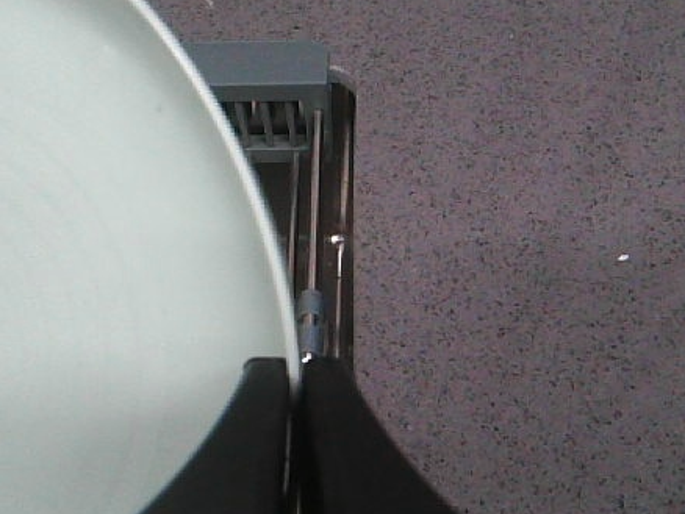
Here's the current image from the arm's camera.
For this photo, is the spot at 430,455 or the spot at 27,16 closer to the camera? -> the spot at 27,16
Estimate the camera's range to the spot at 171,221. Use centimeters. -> 13.8 cm
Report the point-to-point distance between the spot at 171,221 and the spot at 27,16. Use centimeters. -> 4.6 cm
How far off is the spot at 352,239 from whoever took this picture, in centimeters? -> 43.0 cm
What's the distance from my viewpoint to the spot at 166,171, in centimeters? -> 13.8 cm
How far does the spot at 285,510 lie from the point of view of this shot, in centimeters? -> 10.1 cm
